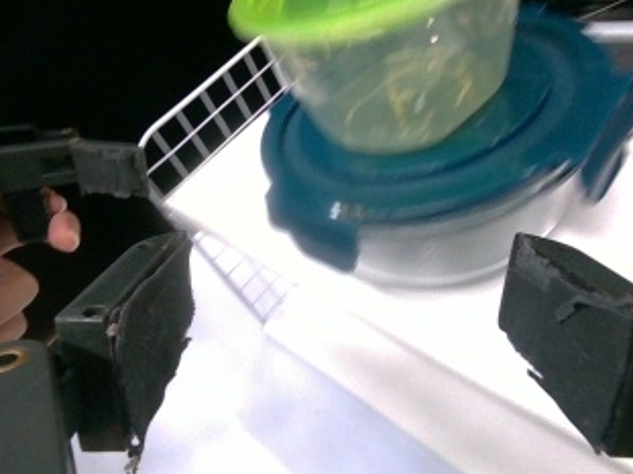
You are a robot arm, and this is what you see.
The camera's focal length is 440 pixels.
Question: From the camera, how far is the surface at 619,365?
[A] 0.8 inches
[B] 1.4 inches
[C] 0.4 inches
[D] 2.7 inches
Answer: D

Question: How far would I have to move to get from the surface at 554,269 to the surface at 619,365 in a straight line?
Answer: 0.8 inches.

Question: Could you estimate how far the surface at 212,334 is from the camera?
[A] 11.3 inches
[B] 19.9 inches
Answer: B

Question: The surface at 157,448 and the surface at 338,104: which one is nearer to the camera?
[A] the surface at 338,104
[B] the surface at 157,448
Answer: A

Question: What's the camera's distance to the surface at 554,269?
[A] 3.2 inches
[B] 1.7 inches
Answer: A

Question: Where along the depth axis is the surface at 243,432, counting from the camera?
[A] 16.2 inches
[B] 7.8 inches
[C] 1.8 inches
[D] 3.8 inches
Answer: A

Question: How far from the surface at 157,426 is the surface at 157,448?
[A] 0.5 inches
[B] 0.9 inches
Answer: B

Question: I want to know how far the surface at 157,426 is from the camera.
[A] 6.6 inches
[B] 4.0 inches
[C] 17.7 inches
[D] 10.8 inches
Answer: C

